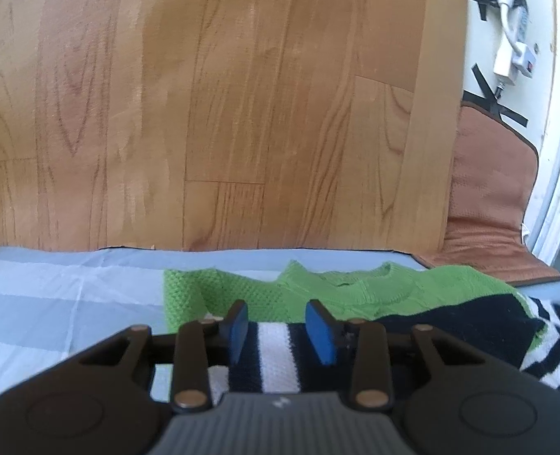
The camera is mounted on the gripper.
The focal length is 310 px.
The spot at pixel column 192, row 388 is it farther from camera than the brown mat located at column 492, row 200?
no

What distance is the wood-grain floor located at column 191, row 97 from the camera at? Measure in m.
0.282

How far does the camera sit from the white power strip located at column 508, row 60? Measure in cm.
33.2

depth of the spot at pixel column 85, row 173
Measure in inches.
10.9

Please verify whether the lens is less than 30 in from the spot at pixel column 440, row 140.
yes

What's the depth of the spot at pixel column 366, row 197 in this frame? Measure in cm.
38.2

